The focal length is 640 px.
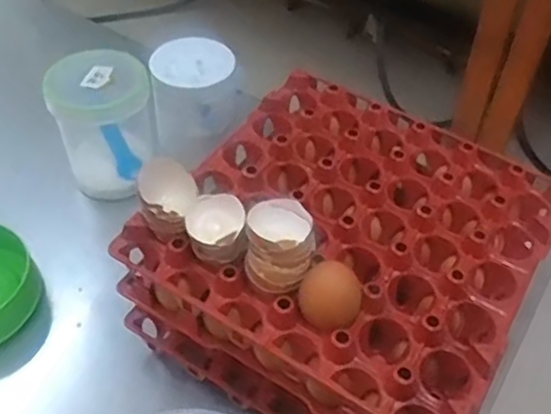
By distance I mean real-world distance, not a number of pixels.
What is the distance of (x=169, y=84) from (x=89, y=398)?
313 millimetres

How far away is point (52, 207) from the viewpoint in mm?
722

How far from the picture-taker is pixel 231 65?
68.1 centimetres

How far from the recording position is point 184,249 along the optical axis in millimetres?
487

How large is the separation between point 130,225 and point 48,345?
0.186 metres

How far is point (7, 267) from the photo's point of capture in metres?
0.641

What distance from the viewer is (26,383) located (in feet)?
1.917

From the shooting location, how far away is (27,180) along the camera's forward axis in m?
0.736

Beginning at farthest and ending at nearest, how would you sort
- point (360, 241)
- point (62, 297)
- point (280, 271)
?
point (62, 297)
point (360, 241)
point (280, 271)

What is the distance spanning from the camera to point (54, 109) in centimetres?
62.8

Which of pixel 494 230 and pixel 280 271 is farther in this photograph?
pixel 494 230

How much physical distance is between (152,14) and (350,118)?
2322 mm

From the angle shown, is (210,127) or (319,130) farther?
(210,127)

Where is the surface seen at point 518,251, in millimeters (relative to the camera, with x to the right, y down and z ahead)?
(206, 37, 539)

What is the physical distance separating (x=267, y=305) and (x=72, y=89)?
31.7 cm

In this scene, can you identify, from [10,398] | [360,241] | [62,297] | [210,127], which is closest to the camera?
[360,241]

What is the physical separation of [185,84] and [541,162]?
170.6cm

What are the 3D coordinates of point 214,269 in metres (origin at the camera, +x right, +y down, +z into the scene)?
(-0.045, 0.046, 0.481)

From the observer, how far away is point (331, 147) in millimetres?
591

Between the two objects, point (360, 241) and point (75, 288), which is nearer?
point (360, 241)

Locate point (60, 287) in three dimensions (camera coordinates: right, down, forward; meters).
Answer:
(-0.212, 0.079, 0.646)

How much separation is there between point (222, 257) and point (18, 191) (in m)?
0.357

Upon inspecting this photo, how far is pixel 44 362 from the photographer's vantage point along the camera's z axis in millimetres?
596
